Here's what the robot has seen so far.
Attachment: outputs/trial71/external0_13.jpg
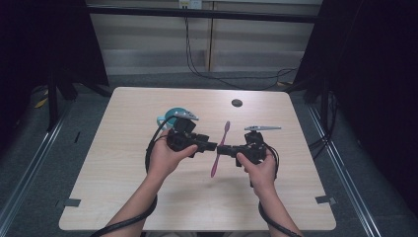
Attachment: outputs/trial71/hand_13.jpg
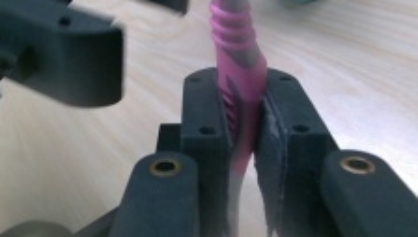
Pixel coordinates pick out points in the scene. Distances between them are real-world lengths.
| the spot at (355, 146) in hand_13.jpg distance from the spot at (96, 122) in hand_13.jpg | 22.0 centimeters |
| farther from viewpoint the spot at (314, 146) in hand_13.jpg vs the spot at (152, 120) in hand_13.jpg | the spot at (152, 120) in hand_13.jpg |
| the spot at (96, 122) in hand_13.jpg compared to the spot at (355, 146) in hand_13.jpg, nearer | the spot at (355, 146) in hand_13.jpg |
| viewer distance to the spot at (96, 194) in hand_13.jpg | 30.4 centimeters |
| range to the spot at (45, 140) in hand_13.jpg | 38.0 centimeters |
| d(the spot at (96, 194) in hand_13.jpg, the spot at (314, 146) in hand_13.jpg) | 25.3 centimeters |
